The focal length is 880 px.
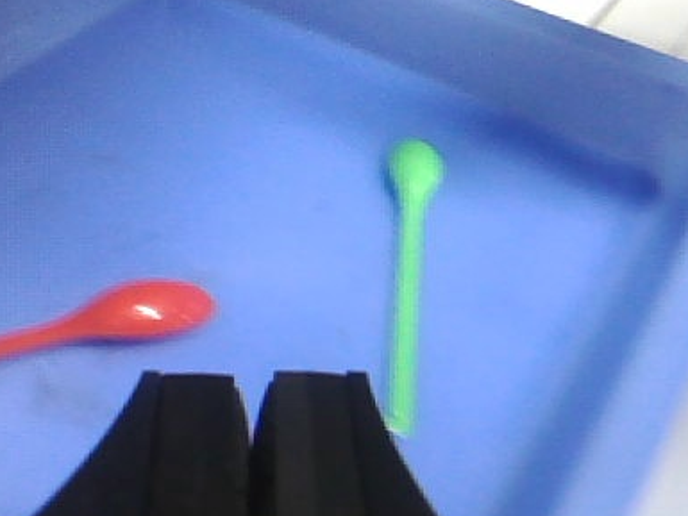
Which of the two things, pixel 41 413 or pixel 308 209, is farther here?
pixel 308 209

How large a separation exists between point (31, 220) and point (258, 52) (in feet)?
0.376

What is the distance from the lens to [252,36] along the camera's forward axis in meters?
0.337

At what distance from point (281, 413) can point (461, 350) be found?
142 mm

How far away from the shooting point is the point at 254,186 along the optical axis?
0.280 m

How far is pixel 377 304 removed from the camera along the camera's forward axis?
0.252 m

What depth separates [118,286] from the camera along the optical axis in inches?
9.35

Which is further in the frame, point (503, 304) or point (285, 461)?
point (503, 304)

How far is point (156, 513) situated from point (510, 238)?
0.200 metres

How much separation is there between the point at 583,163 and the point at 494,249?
0.182ft

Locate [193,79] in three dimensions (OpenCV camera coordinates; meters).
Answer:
(-0.055, -0.065, 0.316)

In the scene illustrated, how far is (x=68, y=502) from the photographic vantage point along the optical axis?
0.288ft

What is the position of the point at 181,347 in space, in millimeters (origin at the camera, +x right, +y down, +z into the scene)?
(-44, 24, 236)

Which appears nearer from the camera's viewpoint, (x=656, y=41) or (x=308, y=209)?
(x=308, y=209)

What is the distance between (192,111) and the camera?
0.993ft

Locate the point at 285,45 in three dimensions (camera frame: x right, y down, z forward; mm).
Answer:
(-23, -82, 335)

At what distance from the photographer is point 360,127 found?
1.000 feet

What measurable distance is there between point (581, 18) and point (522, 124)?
94 millimetres

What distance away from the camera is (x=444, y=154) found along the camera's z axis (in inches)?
11.80

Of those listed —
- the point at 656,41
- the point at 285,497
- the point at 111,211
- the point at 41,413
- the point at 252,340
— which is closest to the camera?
the point at 285,497

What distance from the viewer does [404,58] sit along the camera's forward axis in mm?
327

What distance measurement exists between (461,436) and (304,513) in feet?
0.465

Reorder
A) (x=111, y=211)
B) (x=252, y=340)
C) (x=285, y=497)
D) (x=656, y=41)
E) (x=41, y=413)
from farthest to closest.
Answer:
(x=656, y=41) > (x=111, y=211) > (x=252, y=340) > (x=41, y=413) > (x=285, y=497)
